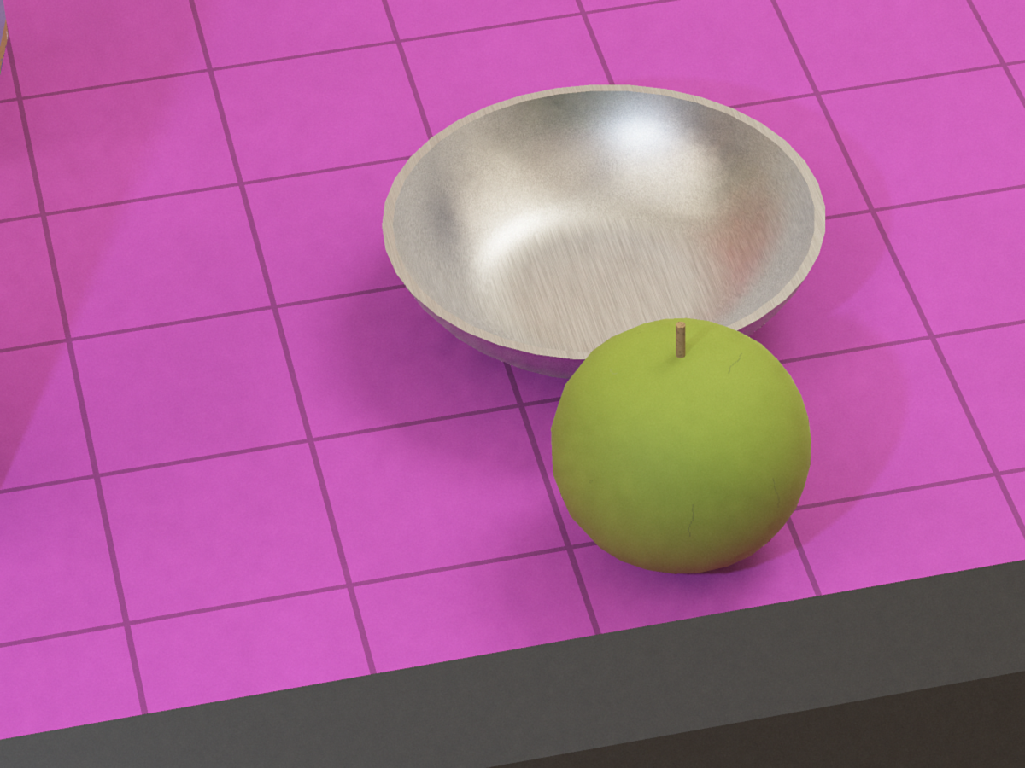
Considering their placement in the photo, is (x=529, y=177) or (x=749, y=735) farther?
(x=529, y=177)

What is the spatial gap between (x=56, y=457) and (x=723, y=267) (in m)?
0.200

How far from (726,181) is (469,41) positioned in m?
0.123

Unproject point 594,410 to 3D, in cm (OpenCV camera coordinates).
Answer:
(2.1, 0.7, 98.3)

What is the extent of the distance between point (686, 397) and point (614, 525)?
3.9cm

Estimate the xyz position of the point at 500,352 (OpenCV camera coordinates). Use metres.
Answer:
(-0.003, -0.009, 1.044)

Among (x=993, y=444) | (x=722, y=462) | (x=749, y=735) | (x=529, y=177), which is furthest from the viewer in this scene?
(x=529, y=177)

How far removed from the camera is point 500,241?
3.655ft

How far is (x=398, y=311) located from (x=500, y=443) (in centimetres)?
6.5

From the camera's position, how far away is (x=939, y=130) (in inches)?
45.57

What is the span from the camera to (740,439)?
0.975 meters

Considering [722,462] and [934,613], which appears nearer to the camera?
[934,613]

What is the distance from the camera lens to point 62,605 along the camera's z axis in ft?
3.322

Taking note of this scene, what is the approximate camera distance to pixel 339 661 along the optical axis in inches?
39.11

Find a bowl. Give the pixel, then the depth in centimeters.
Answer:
[600,221], 112.3 centimeters

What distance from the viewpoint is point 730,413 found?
0.976 metres

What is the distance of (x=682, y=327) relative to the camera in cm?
97.8

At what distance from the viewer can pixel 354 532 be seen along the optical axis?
40.58 inches
